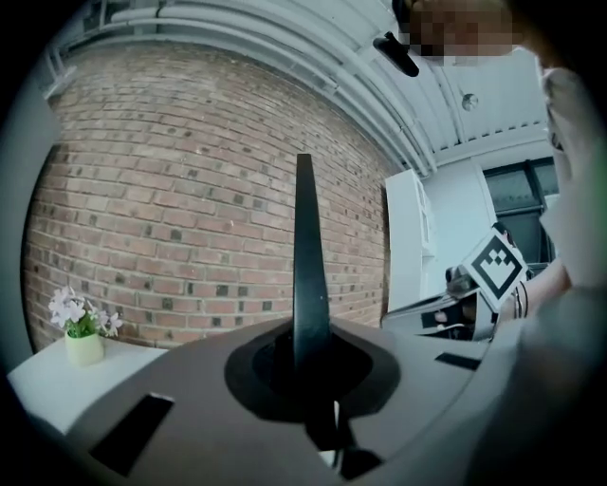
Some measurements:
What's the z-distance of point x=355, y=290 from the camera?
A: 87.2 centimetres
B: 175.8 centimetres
A
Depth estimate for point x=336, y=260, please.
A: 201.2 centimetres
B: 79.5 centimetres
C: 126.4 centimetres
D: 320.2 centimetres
B
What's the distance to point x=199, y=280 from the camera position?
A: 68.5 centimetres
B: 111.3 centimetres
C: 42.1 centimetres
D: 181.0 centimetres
C
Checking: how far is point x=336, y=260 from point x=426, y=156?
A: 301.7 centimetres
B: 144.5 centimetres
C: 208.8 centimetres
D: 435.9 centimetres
C
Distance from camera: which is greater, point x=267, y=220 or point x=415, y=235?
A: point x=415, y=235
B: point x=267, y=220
A
